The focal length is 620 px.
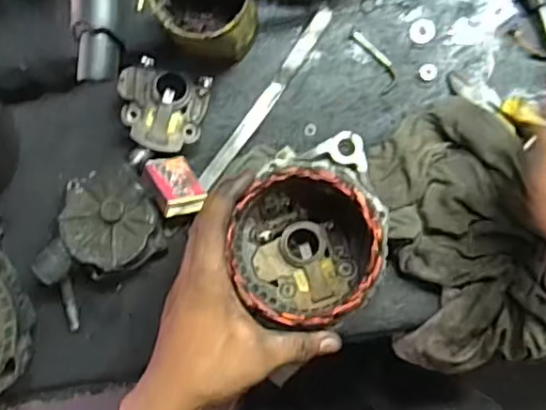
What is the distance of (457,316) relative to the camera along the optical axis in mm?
529

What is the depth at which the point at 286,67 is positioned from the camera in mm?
548

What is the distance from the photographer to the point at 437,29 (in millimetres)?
554

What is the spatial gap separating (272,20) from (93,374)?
366 mm

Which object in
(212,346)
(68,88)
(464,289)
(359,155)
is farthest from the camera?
(68,88)

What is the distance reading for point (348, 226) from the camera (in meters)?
0.51

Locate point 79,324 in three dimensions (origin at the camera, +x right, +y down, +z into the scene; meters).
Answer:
(-0.177, 0.110, 0.562)

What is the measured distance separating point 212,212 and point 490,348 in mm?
278

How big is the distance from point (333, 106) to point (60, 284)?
29.3cm

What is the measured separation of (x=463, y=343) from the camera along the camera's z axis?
1.756ft

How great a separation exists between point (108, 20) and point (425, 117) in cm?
29.0

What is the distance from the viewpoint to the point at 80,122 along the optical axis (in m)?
0.58

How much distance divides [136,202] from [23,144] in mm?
147

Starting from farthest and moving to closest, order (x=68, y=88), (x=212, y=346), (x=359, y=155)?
(x=68, y=88) → (x=359, y=155) → (x=212, y=346)

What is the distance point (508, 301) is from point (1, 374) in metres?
0.42

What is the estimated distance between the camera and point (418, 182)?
50.4 cm

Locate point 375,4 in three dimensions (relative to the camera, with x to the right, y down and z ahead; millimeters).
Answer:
(91, -179, 555)

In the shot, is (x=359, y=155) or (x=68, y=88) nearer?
(x=359, y=155)

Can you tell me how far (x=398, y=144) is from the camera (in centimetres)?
50.6

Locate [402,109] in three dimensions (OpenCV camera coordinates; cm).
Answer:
(11.5, -8.5, 55.4)

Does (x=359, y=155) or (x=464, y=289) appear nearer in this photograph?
(x=359, y=155)

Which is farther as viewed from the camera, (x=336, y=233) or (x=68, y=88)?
(x=68, y=88)

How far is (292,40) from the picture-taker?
0.56 m
